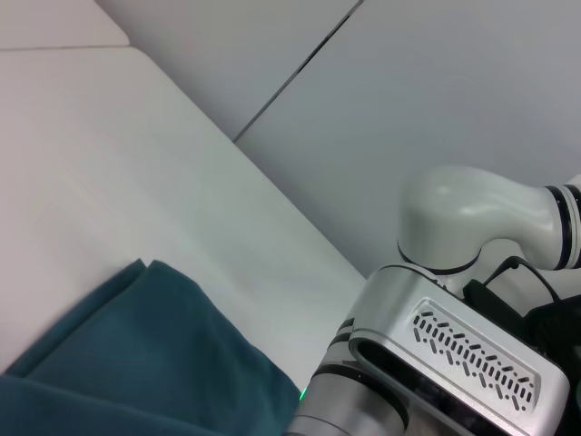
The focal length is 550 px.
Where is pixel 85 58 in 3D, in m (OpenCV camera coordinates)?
(-0.239, -0.197, 0.672)

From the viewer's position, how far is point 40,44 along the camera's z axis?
2.038 ft

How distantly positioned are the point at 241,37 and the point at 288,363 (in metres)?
0.48

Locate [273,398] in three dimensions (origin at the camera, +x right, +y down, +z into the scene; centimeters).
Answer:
(-0.9, 14.8, 46.7)

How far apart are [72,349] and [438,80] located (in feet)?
1.96

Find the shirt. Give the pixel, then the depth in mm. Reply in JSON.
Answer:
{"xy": [155, 364], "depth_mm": 412}

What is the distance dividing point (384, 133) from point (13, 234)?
0.55 meters

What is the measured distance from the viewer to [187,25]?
2.682 feet

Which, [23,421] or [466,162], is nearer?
[23,421]

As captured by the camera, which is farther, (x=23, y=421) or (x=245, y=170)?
(x=245, y=170)

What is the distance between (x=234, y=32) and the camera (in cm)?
80.5

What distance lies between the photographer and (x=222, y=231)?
0.63 meters

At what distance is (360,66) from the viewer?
2.567 feet

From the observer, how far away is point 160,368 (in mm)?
412

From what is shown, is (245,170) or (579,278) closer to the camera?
(245,170)

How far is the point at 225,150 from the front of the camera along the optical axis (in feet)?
2.57

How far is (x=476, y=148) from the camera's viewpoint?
2.589 ft

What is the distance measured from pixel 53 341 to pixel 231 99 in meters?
0.55

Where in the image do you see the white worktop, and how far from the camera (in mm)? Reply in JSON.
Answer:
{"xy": [110, 163], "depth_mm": 564}
